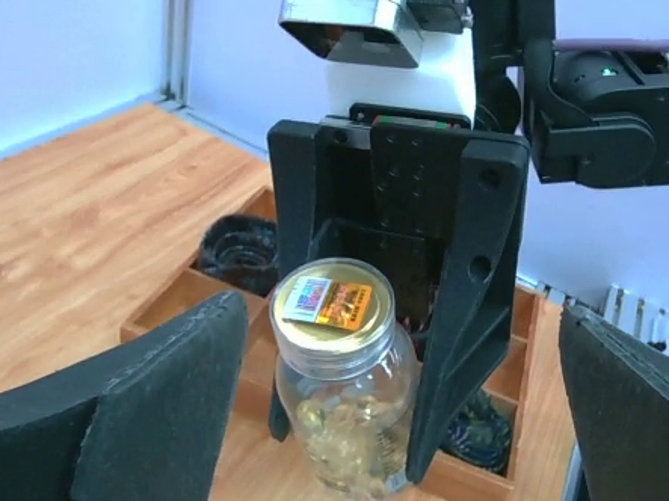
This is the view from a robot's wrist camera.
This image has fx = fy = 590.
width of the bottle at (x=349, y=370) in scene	48 mm
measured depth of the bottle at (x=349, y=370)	181 mm
